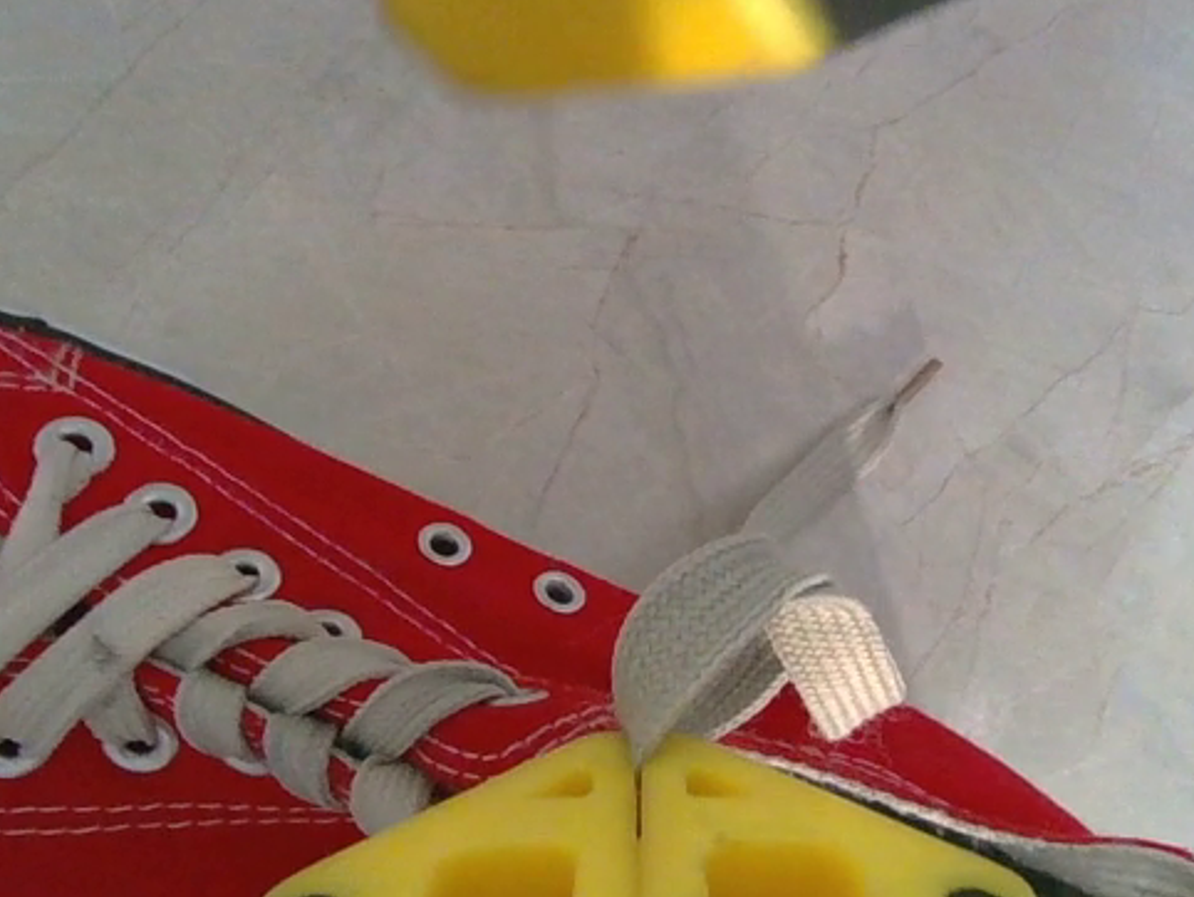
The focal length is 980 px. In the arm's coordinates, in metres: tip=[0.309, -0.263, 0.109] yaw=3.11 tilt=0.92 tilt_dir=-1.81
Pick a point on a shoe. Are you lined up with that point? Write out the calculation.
Shoe: pixel (177, 655)
Spot straight below the gripper: (501, 832)
Gap right in the picture ≈ -0.050 m
Gap up in the picture ≈ 0.018 m
Picture right, in the arm's axes = (cos(yaw), sin(yaw)) = (cos(3.11), sin(3.11)) = (-1.000, 0.032)
Picture up, in the arm's axes = (-sin(yaw), cos(yaw)) = (-0.032, -1.000)
Move = gap right × picture right + gap up × picture up = -0.050 × (-1.000, 0.032) + 0.018 × (-0.032, -1.000) = (0.049, -0.020) m
Goal = tip + move = (0.309, -0.263) + (0.049, -0.020) = (0.358, -0.283) m
Distance to move = √(0.049² + (-0.020)²) = 0.053 m
Lined up (within 0.02 m)? 0.053 ≥ 0.02, so no
